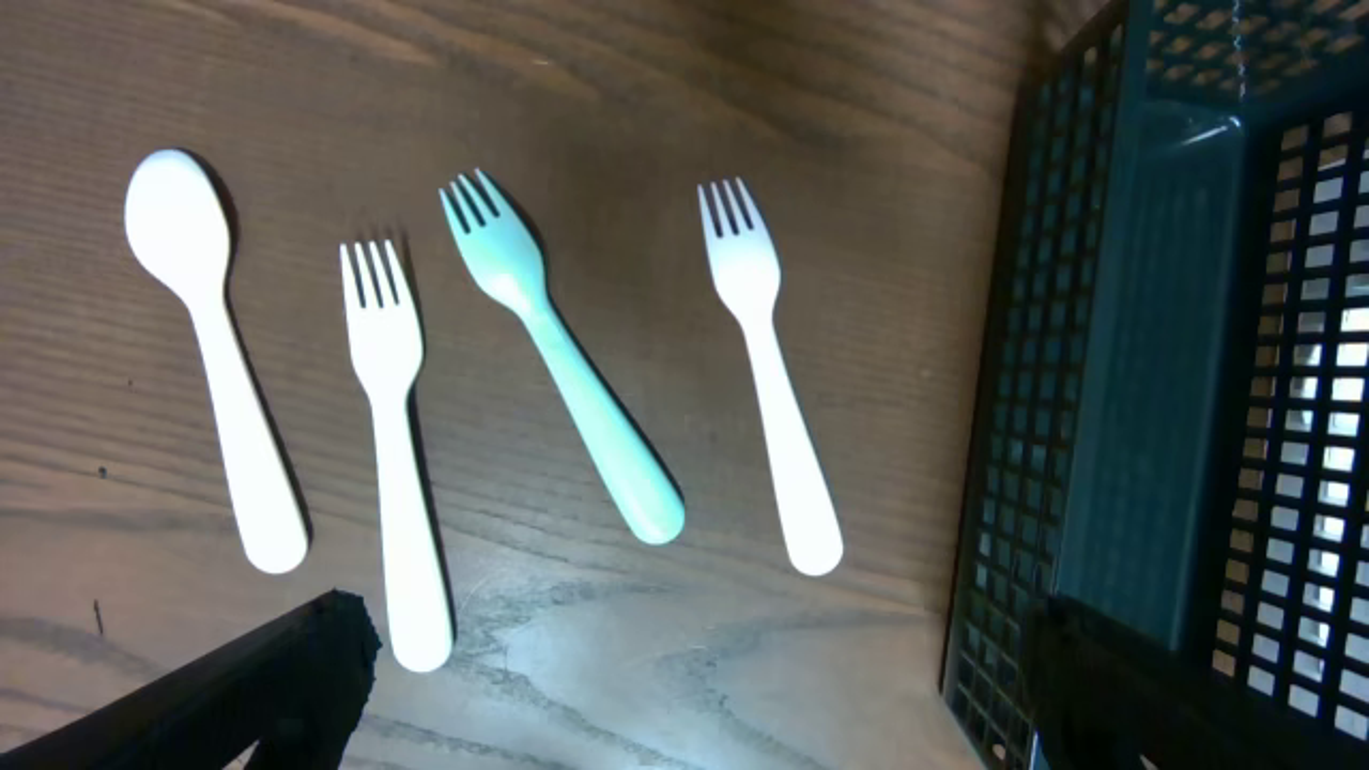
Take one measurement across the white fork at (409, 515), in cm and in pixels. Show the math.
Physical size ≈ 16.4 cm
Opposite edges: (372, 243), (431, 671)
Apparent size = sqrt((431 - 372)^2 + (671 - 243)^2) = 432 px
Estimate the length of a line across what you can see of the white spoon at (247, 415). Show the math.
Physical size ≈ 15.7 cm
Opposite edges: (150, 156), (301, 558)
Apparent size = sqrt((301 - 150)^2 + (558 - 156)^2) = 429 px
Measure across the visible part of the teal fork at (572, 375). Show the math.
Physical size ≈ 15.9 cm
Opposite edges: (456, 180), (670, 538)
Apparent size = sqrt((670 - 456)^2 + (538 - 180)^2) = 417 px
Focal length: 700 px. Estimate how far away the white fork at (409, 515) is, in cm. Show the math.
Depth = focal length * physical size / apparent size = 700 * 16.4 / 432 = 26.6 cm
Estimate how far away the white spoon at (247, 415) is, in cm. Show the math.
Depth = focal length * physical size / apparent size = 700 * 15.7 / 429 = 25.6 cm
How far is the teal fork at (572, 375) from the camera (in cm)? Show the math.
Depth = focal length * physical size / apparent size = 700 * 15.9 / 417 = 26.7 cm
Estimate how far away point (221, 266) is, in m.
0.25
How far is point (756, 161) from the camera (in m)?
0.27
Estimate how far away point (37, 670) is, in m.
0.25
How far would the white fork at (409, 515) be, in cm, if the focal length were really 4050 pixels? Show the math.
Depth = focal length * physical size / apparent size = 4050 * 16.4 / 432 = 153.8 cm
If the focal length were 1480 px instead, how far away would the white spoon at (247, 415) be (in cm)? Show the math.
Depth = focal length * physical size / apparent size = 1480 * 15.7 / 429 = 54.2 cm
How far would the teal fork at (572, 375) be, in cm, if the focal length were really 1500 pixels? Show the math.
Depth = focal length * physical size / apparent size = 1500 * 15.9 / 417 = 57.2 cm
